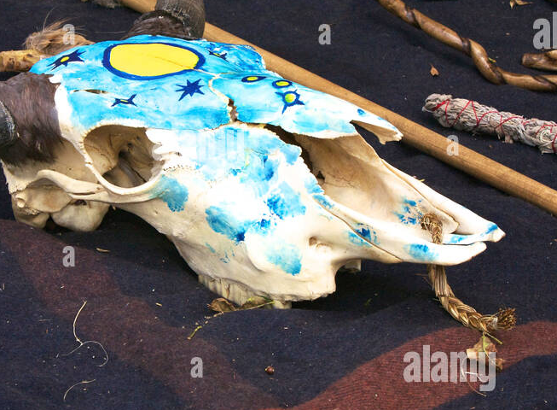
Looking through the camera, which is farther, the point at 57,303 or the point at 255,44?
the point at 255,44

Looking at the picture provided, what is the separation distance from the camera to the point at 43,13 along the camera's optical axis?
4841mm

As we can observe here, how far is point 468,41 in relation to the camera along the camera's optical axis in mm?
4755

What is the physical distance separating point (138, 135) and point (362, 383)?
3.58 feet

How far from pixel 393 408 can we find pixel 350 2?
2994mm

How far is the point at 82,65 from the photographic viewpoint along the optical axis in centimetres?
312

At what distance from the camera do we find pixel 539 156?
413cm

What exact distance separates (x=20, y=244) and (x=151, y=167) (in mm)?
487

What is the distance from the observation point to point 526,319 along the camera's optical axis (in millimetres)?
3106

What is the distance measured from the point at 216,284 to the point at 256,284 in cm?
16

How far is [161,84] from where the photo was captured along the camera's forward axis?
3.00 metres

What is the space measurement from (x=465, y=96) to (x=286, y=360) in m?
2.16

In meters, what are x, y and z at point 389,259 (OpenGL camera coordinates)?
(0.31, -0.15, -2.84)

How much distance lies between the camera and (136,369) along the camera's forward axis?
8.93 feet

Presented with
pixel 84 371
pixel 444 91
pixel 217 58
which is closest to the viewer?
pixel 84 371

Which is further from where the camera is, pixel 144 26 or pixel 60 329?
pixel 144 26

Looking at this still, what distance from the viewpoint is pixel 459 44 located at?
15.6ft

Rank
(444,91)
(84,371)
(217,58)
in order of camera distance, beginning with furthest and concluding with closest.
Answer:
(444,91) → (217,58) → (84,371)

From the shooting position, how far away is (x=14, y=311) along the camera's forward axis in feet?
9.42

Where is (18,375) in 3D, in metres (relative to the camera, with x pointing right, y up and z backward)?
(-0.71, -0.47, -2.67)

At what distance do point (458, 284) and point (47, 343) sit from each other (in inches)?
52.8

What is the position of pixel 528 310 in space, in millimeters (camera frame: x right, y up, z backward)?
(772, -326, -3154)

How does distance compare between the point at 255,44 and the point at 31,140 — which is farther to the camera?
the point at 255,44
